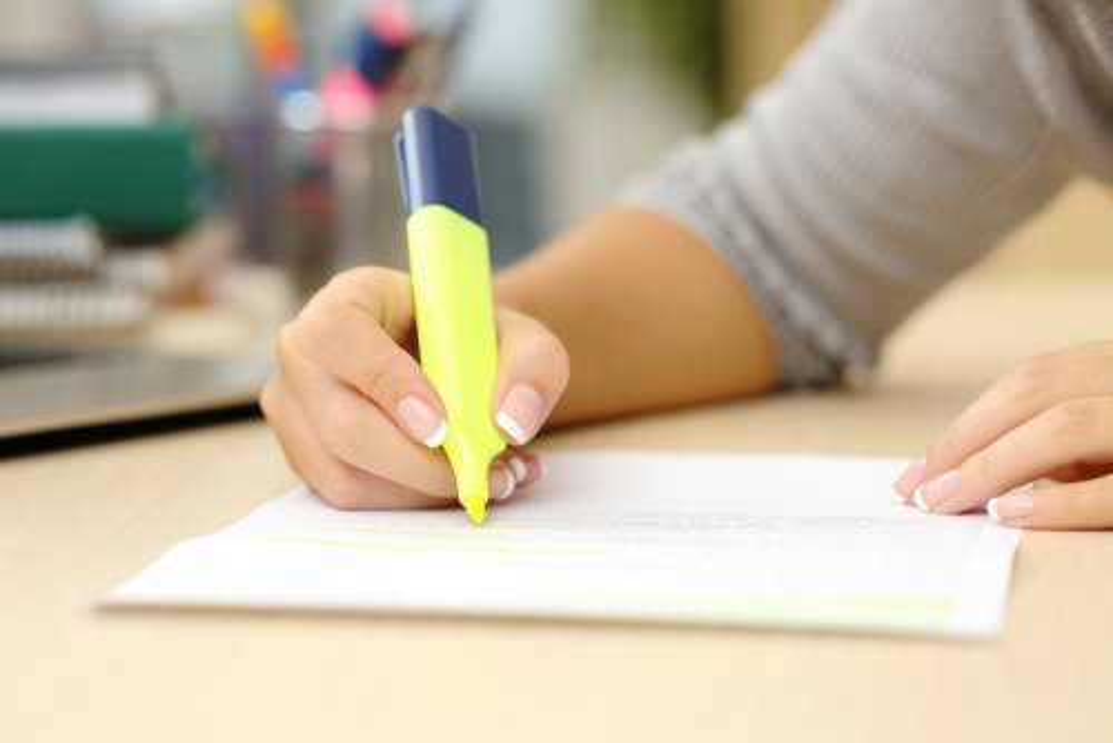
closest to lens, the paper at (624, 552) or the point at (915, 150): paper at (624, 552)
closest to lens, the pen holder cup at (339, 203) or the highlighter pen at (452, 290): highlighter pen
closest to lens, the point at (401, 417) or the point at (780, 194): point at (401, 417)
